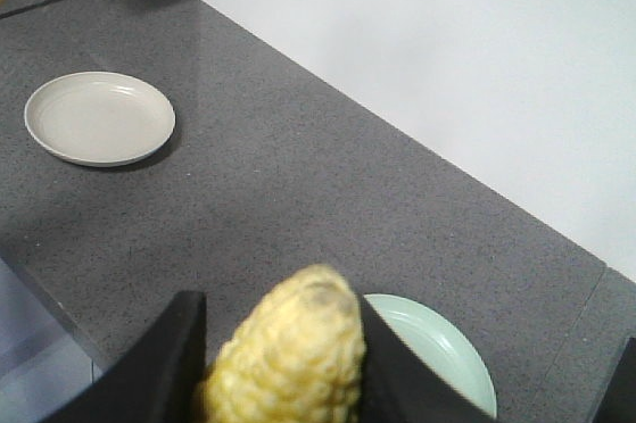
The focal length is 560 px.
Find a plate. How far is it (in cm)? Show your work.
Pixel: (91, 118)
Edge pixels: (25, 119), (174, 119)
Size in pixels = 174 − 25 = 149 px
True size ≈ 19.2 cm
Depth = focal length × true size ÷ size in pixels = 560 × 19.2 ÷ 149 = 72.2 cm
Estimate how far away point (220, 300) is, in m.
0.628
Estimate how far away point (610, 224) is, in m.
0.777
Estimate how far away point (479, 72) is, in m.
0.803
